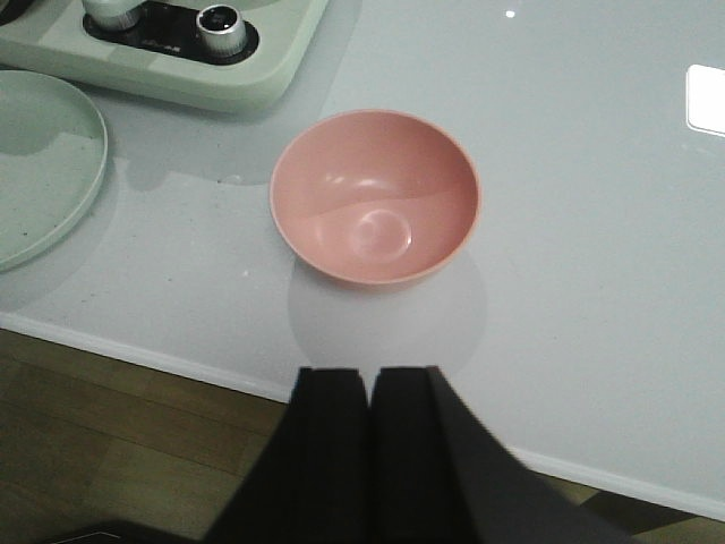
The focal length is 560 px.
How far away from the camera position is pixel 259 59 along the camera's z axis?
409 mm

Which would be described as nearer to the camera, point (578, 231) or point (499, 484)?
point (499, 484)

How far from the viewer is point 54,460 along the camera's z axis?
106.9 centimetres

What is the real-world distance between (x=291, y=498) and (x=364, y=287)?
27.0cm

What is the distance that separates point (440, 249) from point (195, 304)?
17.0cm

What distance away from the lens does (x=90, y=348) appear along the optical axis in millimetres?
363

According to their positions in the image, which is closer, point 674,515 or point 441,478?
point 441,478

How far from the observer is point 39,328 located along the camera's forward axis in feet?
1.212

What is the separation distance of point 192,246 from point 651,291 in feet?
1.062

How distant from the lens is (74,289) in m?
0.382

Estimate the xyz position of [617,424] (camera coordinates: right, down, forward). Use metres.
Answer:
(0.158, 0.101, 0.345)

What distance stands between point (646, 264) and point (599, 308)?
0.173ft

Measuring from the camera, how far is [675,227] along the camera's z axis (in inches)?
16.29

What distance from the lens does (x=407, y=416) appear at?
0.096m

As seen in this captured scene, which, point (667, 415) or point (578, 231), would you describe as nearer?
point (667, 415)

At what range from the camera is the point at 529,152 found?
1.463ft

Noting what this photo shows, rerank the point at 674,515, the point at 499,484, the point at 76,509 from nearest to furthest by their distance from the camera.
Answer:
the point at 499,484
the point at 674,515
the point at 76,509

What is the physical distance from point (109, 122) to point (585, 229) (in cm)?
38.0

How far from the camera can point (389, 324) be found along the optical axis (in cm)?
37.5

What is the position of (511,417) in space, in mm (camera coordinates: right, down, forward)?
(94, 98, 346)

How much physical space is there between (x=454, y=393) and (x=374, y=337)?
273 mm

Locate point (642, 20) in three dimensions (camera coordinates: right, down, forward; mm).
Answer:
(263, -221, 523)

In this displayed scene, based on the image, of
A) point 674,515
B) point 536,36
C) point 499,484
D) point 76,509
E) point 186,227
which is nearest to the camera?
point 499,484
